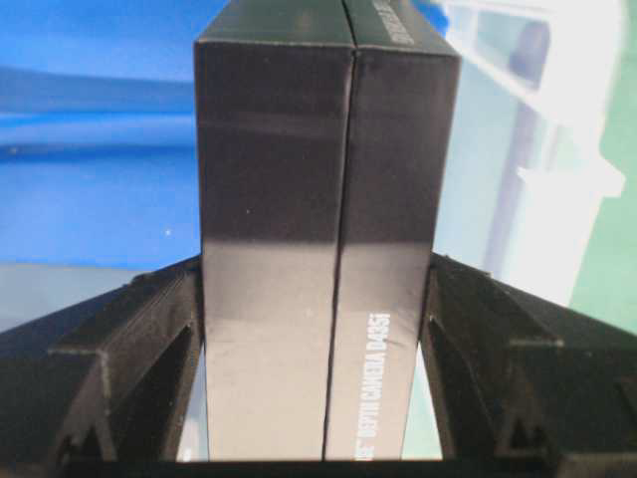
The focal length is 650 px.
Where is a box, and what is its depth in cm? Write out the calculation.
Position in the image: (323, 199)
Endpoints: (201, 230), (434, 230)
Span in the image = 434 - 201 = 233 px
Physical span: about 5.0 cm
Depth = focal length * physical span / span in the image = 650 * 5.0 / 233 = 13.9 cm
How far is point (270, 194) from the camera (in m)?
0.13
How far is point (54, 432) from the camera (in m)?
0.08
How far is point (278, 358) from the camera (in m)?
0.16
